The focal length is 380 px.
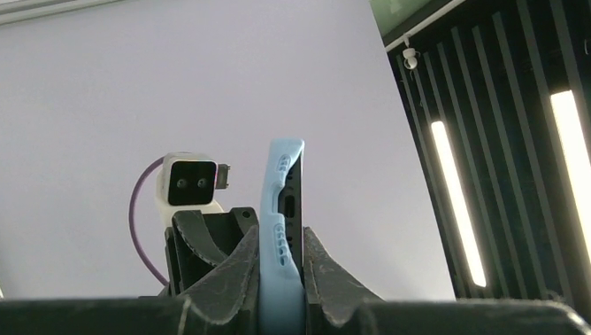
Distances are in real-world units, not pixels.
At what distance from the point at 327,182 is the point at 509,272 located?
2.118 metres

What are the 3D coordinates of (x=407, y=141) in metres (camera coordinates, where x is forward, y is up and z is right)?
(0.937, 0.063, 0.273)

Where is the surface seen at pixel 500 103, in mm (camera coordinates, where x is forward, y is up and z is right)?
(2095, 348, 1117)

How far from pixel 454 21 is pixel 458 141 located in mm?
752

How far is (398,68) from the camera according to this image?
9.129 ft

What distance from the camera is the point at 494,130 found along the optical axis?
2257 mm

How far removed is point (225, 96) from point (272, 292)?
793 millimetres

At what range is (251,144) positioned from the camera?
85.5 cm

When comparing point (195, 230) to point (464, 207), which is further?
point (464, 207)

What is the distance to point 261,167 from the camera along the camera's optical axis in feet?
2.814

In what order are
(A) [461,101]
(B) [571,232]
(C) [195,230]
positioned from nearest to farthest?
(C) [195,230], (B) [571,232], (A) [461,101]

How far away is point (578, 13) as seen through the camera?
5.355ft

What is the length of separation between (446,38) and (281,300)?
2.587 metres

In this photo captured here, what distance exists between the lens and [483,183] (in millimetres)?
2423

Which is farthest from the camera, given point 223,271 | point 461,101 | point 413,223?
point 461,101

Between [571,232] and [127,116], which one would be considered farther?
[571,232]

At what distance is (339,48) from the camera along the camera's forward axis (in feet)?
2.986

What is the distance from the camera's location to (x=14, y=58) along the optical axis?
29.62 inches

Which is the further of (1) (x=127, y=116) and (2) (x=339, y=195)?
(2) (x=339, y=195)

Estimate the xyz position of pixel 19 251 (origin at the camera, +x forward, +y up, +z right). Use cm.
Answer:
(73.5, -16.7, -54.9)

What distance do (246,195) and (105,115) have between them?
33.8 centimetres

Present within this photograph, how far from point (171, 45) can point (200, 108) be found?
0.147m

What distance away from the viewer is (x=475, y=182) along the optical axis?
2.451m
